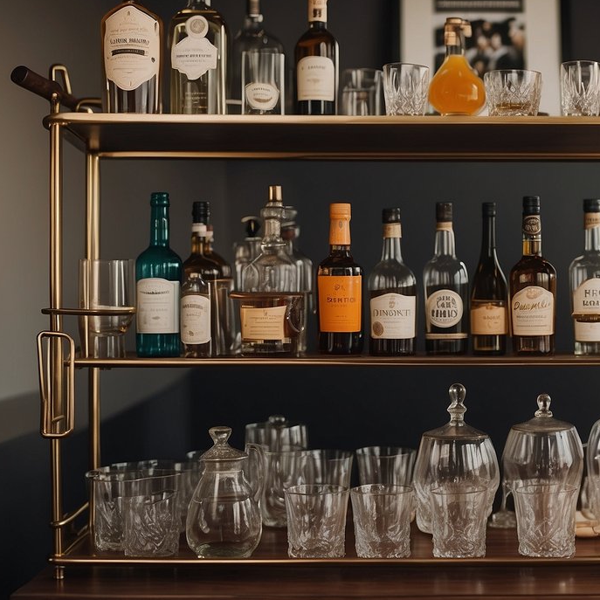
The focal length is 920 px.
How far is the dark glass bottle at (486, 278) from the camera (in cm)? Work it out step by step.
Opposite edges: (489, 202), (488, 355)
Real size ~ 24.7 cm
Apparent size = sqrt((489 - 488)**2 + (355 - 202)**2) = 153 px
Depth = focal length * real size / apparent size = 920 * 24.7 / 153 = 148.5 cm
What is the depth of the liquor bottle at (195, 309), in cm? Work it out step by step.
Opposite edges: (194, 271), (195, 357)
Real size ~ 13.5 cm
Apparent size = sqrt((195 - 194)**2 + (357 - 271)**2) = 86 px
Depth = focal length * real size / apparent size = 920 * 13.5 / 86 = 144.4 cm
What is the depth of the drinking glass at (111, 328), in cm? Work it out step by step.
Opposite edges: (106, 260), (106, 357)
Real size ~ 15.6 cm
Apparent size = 357 - 260 = 97 px
Depth = focal length * real size / apparent size = 920 * 15.6 / 97 = 148.0 cm
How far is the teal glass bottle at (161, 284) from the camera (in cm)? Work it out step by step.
Opposite edges: (158, 191), (158, 357)
Real size ~ 26.2 cm
Apparent size = 357 - 191 = 166 px
Depth = focal length * real size / apparent size = 920 * 26.2 / 166 = 145.2 cm
